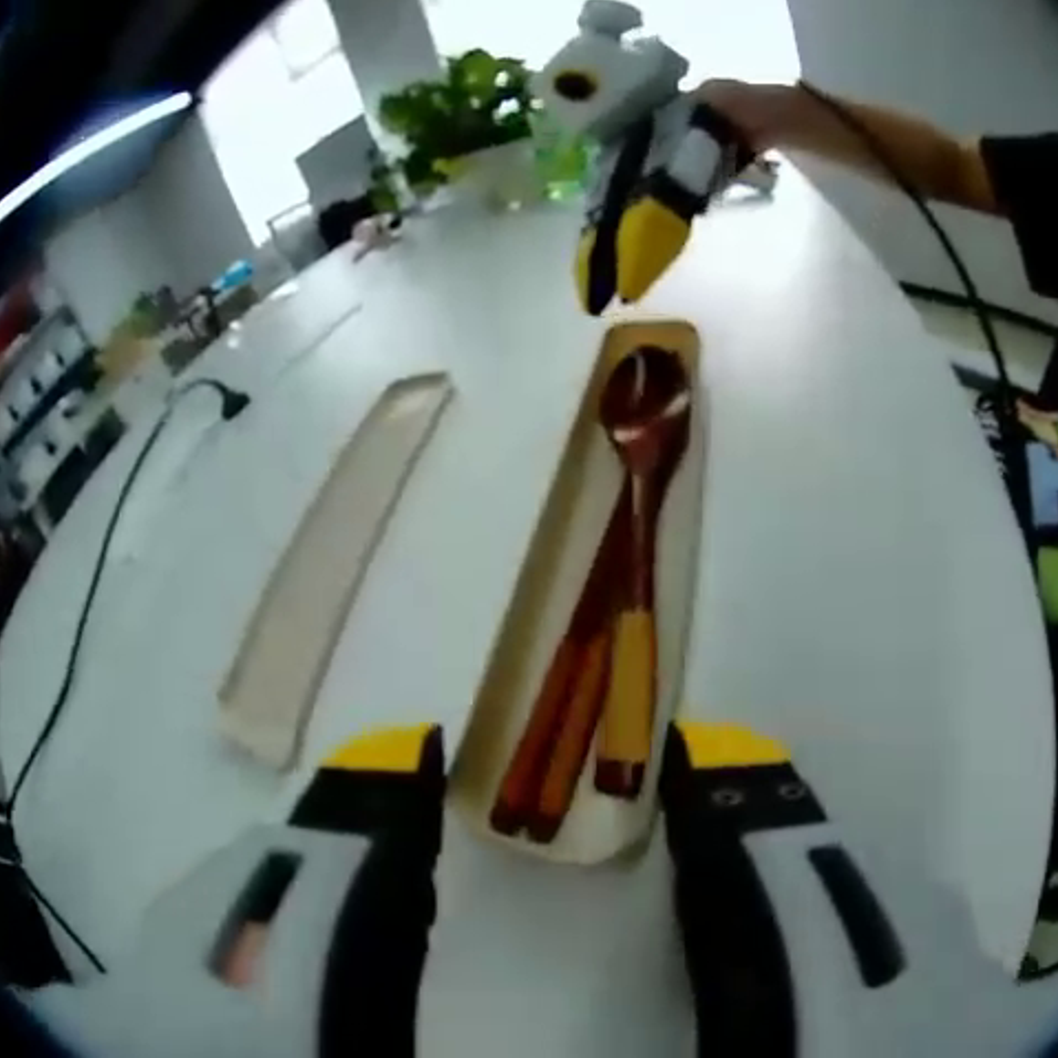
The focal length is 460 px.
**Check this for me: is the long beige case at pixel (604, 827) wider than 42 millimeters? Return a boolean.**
true

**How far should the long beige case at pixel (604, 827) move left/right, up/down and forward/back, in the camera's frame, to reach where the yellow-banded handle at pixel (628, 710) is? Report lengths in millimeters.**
7 millimeters to the right, then 31 millimeters up, then 16 millimeters forward

